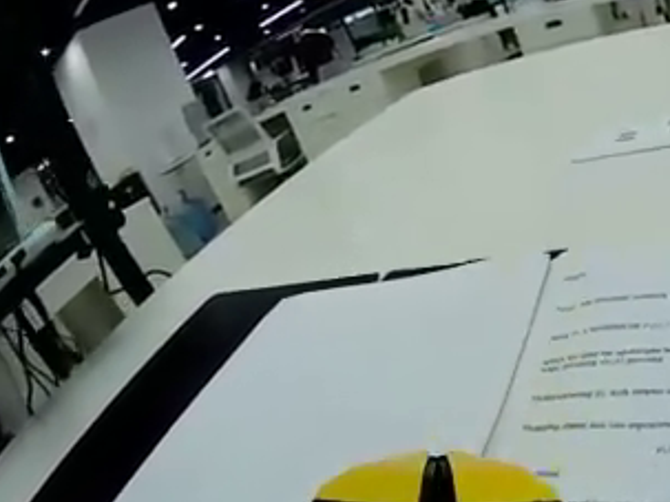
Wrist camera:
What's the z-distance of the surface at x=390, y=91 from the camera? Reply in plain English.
In camera coordinates, the surface at x=390, y=91 has a depth of 242.1cm.

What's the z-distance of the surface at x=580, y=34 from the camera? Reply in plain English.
In camera coordinates, the surface at x=580, y=34 has a depth of 170.4cm.

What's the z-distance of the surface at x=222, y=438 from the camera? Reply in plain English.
In camera coordinates, the surface at x=222, y=438 has a depth of 20.5cm.

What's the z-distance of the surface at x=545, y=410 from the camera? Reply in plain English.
In camera coordinates, the surface at x=545, y=410 has a depth of 12.4cm.

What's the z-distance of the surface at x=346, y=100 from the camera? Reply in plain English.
In camera coordinates, the surface at x=346, y=100 has a depth of 253.2cm.

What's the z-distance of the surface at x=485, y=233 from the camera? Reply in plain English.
In camera coordinates, the surface at x=485, y=233 has a depth of 25.9cm.

